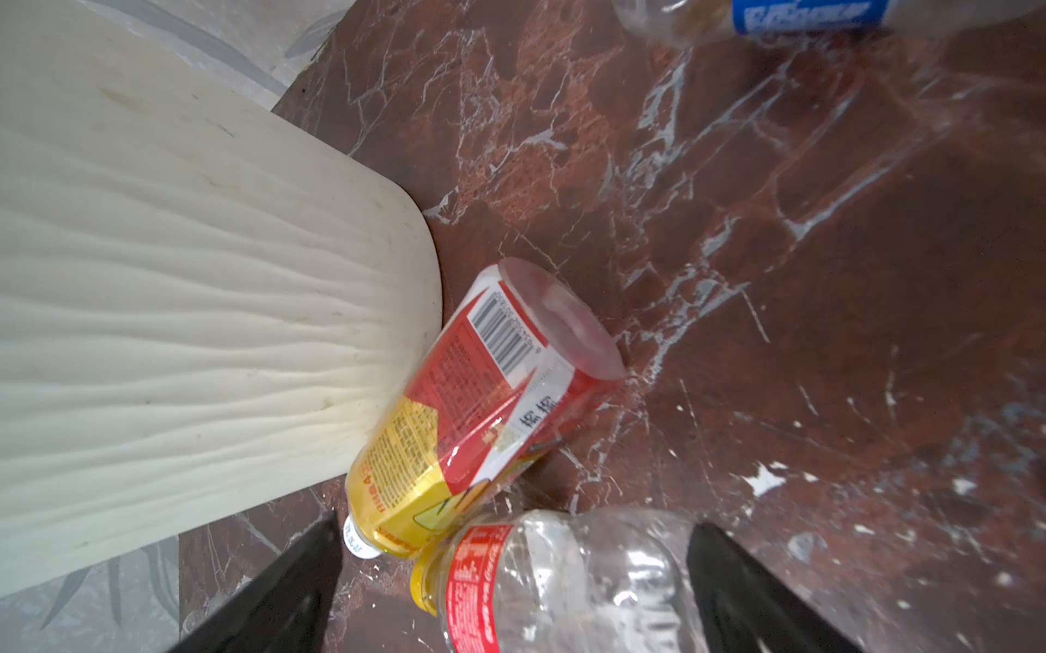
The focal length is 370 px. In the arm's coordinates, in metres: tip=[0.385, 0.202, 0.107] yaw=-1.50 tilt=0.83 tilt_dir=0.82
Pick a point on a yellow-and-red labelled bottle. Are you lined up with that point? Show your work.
Yellow-and-red labelled bottle: pixel (481, 396)
Spot straight below the gripper: (627, 461)
Error right in the picture ≈ -0.031 m
Error up in the picture ≈ 0.031 m
Picture right, in the arm's axes = (cos(yaw), sin(yaw)) = (cos(-1.50), sin(-1.50)) = (0.071, -0.997)
Picture up, in the arm's axes = (-sin(yaw), cos(yaw)) = (0.997, 0.071)
Move = error right × picture right + error up × picture up = -0.031 × (0.071, -0.997) + 0.031 × (0.997, 0.071) = (0.029, 0.033) m
Target = tip + move = (0.385, 0.202) + (0.029, 0.033) = (0.414, 0.235) m
Distance to move = √(0.029² + 0.033²) = 0.044 m
Lined up (within 0.02 m)? 0.044 ≥ 0.02, so no
